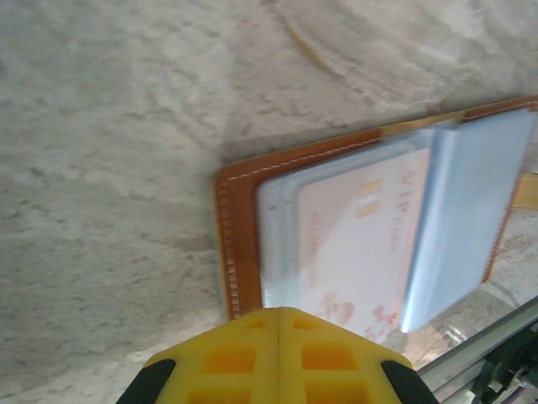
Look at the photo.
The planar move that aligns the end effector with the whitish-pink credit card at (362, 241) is 2.8 centimetres right and 1.4 centimetres up.
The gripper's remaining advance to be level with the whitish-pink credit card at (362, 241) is 2.3 centimetres.
